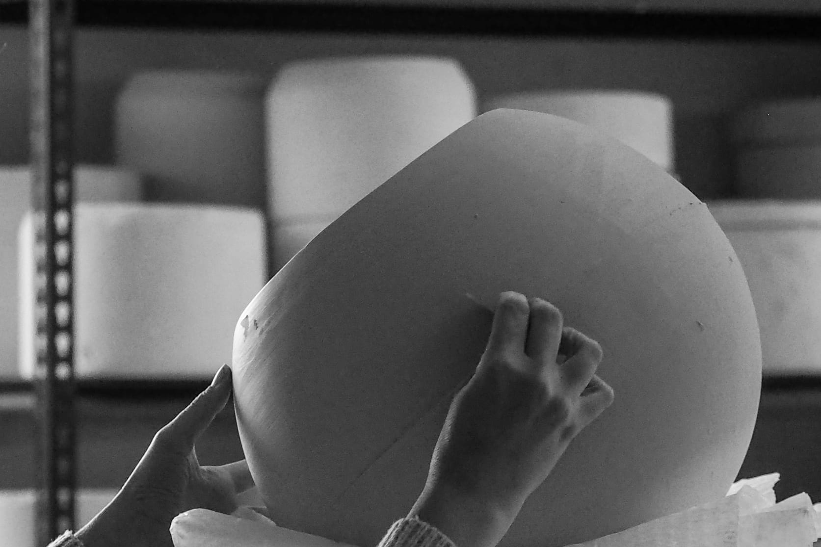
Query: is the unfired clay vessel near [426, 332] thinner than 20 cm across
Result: no
